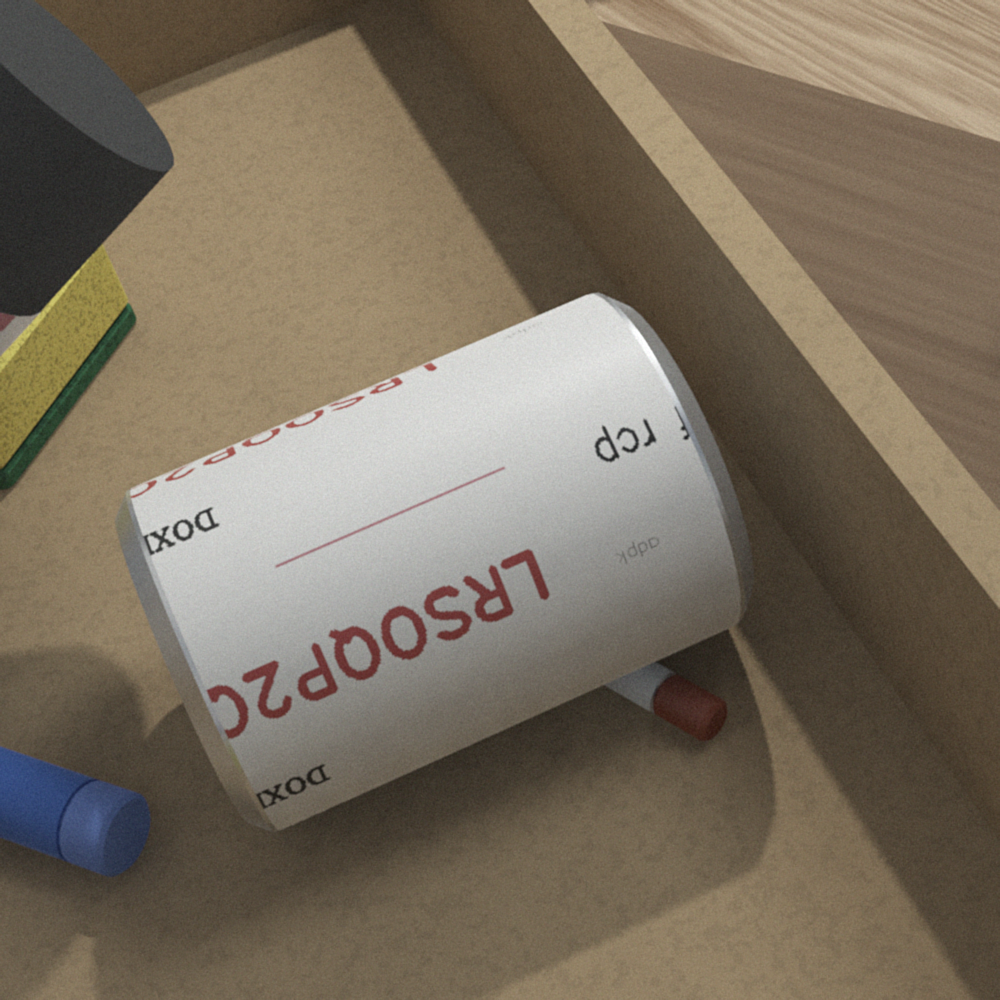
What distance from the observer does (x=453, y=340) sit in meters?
0.471

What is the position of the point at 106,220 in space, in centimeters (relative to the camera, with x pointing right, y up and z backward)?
(-7.6, 5.4, -36.0)

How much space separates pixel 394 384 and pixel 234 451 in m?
0.034

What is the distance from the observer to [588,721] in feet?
1.282

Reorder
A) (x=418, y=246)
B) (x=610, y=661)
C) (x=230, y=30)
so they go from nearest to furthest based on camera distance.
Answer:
(x=610, y=661) < (x=418, y=246) < (x=230, y=30)

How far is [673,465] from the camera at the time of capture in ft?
1.137

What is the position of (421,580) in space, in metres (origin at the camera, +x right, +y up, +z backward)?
(-0.014, -0.015, -0.341)

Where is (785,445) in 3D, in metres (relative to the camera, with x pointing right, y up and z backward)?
(0.059, 0.011, -0.384)

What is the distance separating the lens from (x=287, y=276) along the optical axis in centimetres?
49.8

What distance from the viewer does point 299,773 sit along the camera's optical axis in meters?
0.347

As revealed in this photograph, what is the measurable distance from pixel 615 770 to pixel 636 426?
77mm

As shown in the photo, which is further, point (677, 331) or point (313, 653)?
point (677, 331)

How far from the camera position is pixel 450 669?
346mm

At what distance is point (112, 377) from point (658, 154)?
168 mm

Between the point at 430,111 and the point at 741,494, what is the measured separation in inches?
6.76

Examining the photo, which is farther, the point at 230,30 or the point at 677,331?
the point at 230,30

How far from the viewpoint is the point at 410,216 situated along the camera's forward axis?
50.4 centimetres

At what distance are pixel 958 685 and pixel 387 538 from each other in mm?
108

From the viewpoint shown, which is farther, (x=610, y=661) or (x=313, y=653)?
(x=610, y=661)

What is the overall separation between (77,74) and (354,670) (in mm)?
130

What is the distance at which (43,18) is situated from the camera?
379 millimetres

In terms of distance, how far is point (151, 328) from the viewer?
49.4cm

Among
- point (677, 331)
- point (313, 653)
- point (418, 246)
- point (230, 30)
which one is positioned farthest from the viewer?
point (230, 30)
